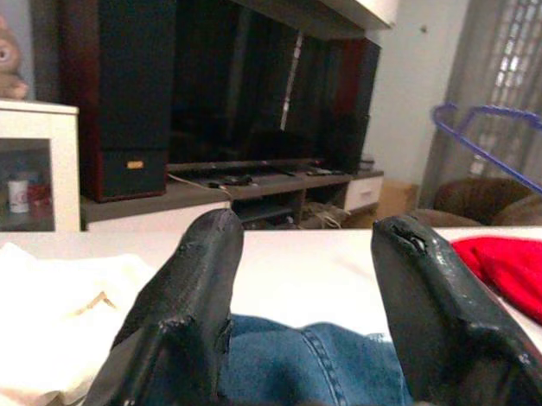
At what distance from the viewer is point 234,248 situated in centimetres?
9.5

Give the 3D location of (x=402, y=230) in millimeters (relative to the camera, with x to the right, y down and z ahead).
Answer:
(31, 6, 84)

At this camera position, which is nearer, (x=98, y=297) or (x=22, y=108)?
(x=98, y=297)

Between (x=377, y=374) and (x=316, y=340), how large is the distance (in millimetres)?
41

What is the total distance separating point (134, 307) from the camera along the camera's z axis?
2.60 inches

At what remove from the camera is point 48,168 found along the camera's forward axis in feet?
2.904

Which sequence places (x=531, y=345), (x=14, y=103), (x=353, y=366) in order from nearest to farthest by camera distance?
(x=531, y=345) < (x=353, y=366) < (x=14, y=103)

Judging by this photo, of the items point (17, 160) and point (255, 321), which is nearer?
point (255, 321)

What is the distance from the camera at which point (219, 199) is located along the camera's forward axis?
1.354m

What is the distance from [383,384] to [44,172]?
0.966 m

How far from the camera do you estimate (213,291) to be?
0.234ft

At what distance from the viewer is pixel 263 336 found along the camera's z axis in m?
0.171

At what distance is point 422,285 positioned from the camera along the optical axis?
0.231 ft

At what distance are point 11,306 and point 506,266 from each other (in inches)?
24.20

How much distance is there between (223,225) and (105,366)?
0.129 feet

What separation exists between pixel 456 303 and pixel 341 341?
137mm

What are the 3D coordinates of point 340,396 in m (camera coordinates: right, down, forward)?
(0.030, 0.085, 0.154)

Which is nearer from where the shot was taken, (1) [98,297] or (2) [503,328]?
(2) [503,328]

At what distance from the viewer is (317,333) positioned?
0.182 m

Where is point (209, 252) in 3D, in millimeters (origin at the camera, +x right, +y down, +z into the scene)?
(-13, 11, 75)

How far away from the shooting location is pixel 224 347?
8.1 centimetres

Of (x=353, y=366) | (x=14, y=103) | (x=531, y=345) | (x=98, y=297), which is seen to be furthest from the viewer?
(x=14, y=103)

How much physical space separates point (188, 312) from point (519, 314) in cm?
52.4
